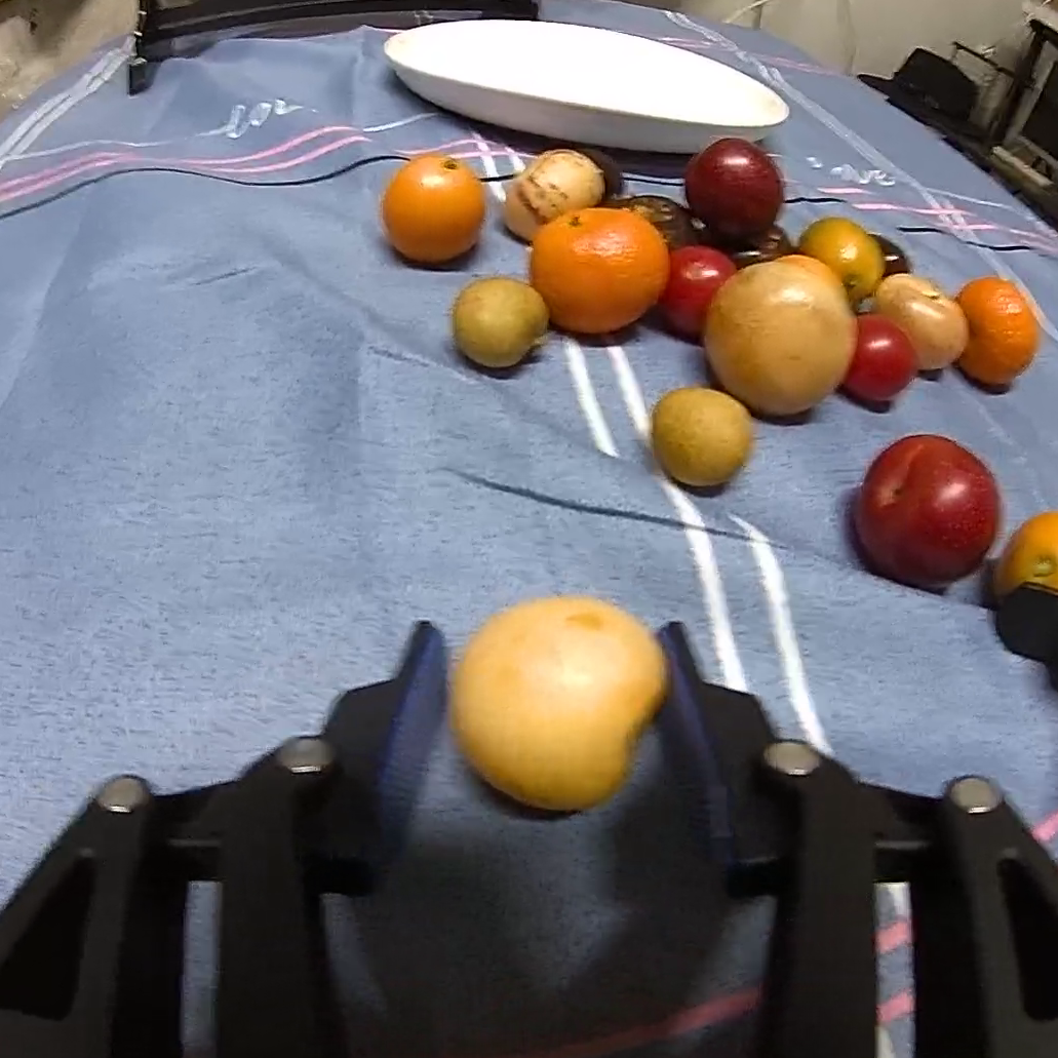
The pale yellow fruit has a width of 3.4cm.
